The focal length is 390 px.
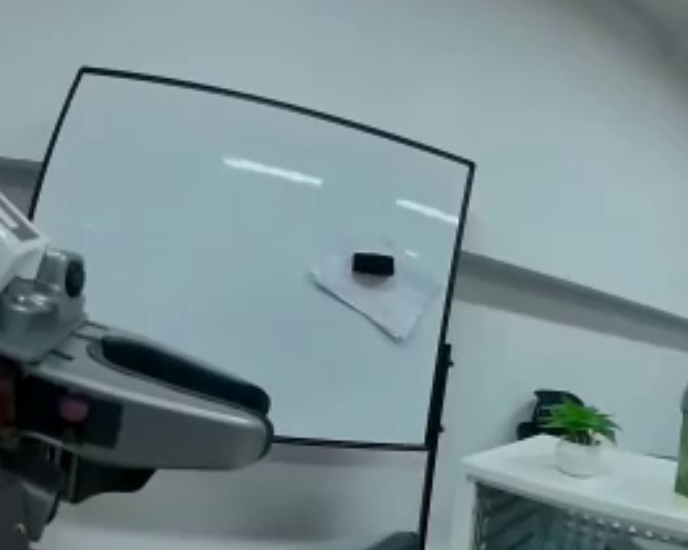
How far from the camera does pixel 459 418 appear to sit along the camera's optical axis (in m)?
1.399

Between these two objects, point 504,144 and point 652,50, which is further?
point 652,50

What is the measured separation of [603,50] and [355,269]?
5.439ft

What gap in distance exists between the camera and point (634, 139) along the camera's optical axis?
1.508 meters

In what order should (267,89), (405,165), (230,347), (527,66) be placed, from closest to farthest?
(230,347) → (405,165) → (267,89) → (527,66)

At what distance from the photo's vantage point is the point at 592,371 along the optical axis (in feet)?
4.920

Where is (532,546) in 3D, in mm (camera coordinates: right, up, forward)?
(297, -487, 539)

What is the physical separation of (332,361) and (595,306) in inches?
49.41

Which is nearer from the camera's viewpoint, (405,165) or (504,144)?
(405,165)

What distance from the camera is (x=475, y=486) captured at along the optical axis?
444 mm

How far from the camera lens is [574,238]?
4.585 feet

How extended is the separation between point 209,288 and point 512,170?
1.095m

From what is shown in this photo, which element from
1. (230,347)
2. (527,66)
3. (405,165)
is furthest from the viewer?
(527,66)

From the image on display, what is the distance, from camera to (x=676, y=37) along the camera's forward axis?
1.593 metres

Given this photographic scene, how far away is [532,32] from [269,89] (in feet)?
3.683

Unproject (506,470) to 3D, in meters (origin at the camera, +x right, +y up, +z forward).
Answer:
(0.183, -0.239, 0.411)

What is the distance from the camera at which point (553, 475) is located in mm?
385

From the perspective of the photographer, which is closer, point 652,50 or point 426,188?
point 426,188

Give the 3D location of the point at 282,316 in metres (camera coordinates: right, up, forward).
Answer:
(-0.162, -0.107, 1.097)

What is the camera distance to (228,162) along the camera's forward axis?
112.7cm

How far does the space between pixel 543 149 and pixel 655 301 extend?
901 mm

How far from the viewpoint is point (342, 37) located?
4.548 feet

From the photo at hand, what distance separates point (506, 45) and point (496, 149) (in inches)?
19.77
